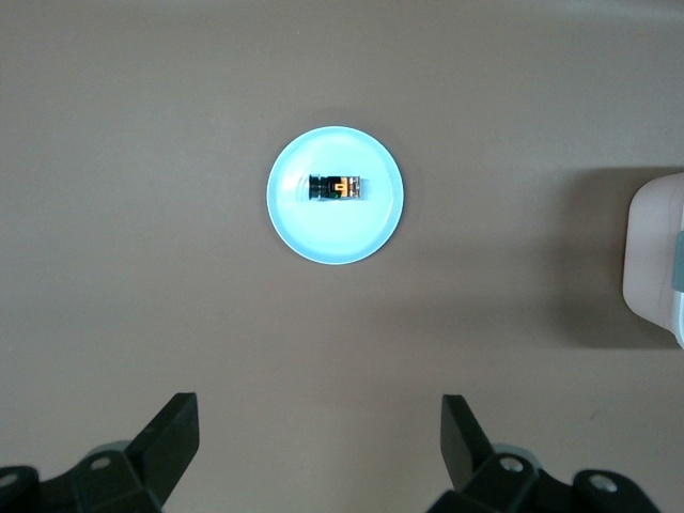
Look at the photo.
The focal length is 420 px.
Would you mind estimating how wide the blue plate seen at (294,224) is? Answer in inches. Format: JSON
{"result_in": 7.3}
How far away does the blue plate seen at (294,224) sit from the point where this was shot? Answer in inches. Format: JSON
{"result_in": 22.8}
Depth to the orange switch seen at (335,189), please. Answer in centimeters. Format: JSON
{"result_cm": 54.5}
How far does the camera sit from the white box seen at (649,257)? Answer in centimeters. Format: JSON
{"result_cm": 51.2}
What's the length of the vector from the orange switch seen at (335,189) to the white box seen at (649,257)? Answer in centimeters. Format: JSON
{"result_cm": 40.4}
